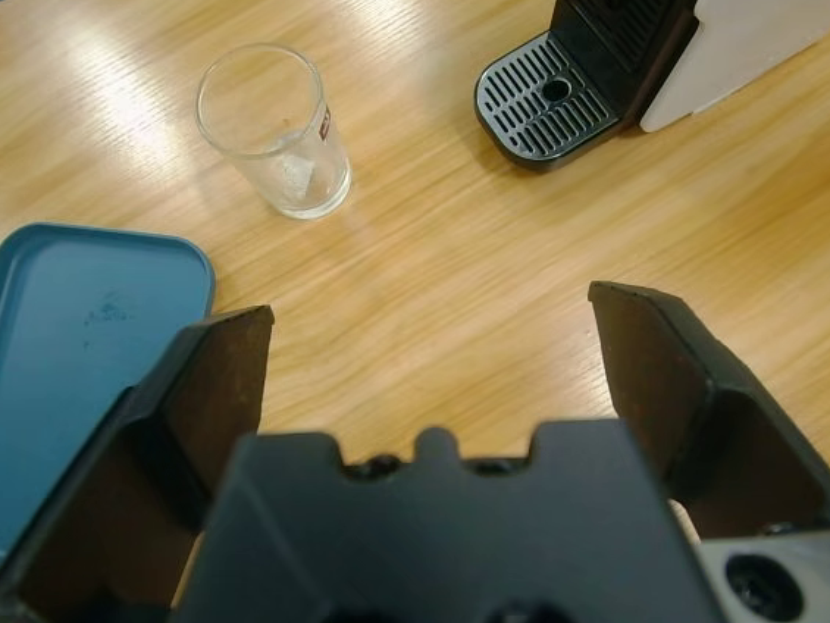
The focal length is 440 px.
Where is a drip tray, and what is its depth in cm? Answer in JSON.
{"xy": [542, 110], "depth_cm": 29.2}
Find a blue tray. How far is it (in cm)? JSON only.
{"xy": [81, 309], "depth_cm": 31.1}
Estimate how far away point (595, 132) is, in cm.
28.9
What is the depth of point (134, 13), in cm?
35.1
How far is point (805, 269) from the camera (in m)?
0.29
